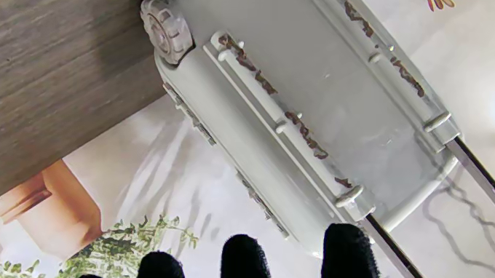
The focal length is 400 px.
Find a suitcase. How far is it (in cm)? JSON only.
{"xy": [293, 81], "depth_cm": 33.1}
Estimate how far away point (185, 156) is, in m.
0.54
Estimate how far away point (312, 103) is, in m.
0.33
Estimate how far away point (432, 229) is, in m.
0.56
